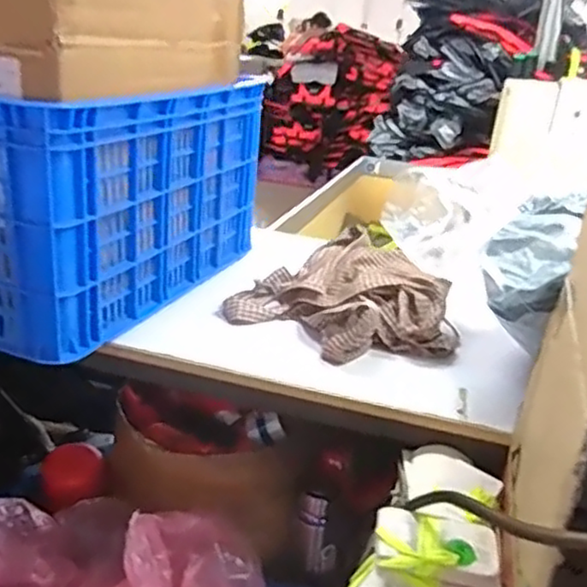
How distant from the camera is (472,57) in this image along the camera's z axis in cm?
229.7

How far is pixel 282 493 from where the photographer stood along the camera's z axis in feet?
3.27

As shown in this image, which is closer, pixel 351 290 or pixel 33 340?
pixel 33 340

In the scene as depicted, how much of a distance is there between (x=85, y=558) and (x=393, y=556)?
1.788 ft

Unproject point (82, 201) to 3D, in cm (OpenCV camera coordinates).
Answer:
(-24.1, -10.2, 77.6)

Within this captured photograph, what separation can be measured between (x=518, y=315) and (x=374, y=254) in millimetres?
312

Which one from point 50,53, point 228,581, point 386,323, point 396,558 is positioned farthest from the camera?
point 386,323

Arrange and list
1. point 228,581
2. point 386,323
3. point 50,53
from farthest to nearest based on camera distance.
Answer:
point 386,323 > point 228,581 > point 50,53

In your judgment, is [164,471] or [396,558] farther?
[164,471]

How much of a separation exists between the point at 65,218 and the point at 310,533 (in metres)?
0.58

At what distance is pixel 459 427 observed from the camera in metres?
0.79

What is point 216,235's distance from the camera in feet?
3.71

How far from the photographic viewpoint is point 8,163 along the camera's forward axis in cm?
73.9

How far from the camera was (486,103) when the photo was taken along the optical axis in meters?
2.26

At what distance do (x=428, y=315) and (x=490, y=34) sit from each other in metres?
1.60

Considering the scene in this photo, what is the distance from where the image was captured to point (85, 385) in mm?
1724

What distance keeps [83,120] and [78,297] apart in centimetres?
20.3

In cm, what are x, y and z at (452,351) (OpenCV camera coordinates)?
(22.3, 8.4, 95.0)

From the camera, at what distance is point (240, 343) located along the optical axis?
1.98 m

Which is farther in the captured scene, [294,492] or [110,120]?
[294,492]

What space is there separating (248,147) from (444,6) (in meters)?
1.48

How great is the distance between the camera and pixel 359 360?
93.0 cm

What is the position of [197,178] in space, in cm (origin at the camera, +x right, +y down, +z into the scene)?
(-14.5, -16.8, 102.4)
